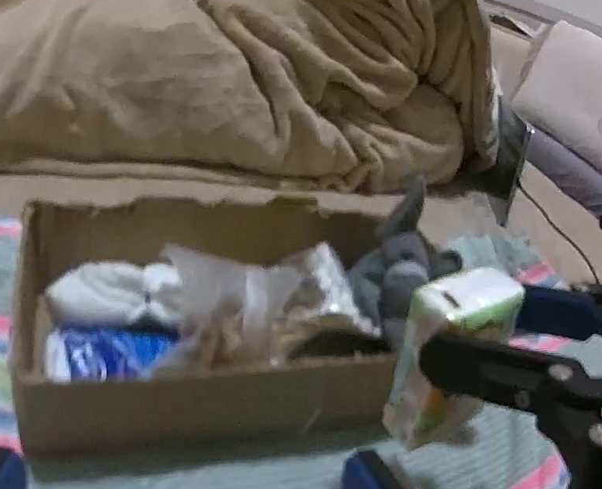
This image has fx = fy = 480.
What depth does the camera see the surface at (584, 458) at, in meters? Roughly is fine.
0.10 meters.
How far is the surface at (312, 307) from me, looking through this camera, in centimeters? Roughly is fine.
26 centimeters.
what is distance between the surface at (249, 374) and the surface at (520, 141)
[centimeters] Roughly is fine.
72 centimeters.
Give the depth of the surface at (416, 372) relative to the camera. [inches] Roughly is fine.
6 inches.
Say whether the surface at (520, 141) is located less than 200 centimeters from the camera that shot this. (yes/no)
Yes.
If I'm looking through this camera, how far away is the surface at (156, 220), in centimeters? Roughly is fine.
27 centimeters.
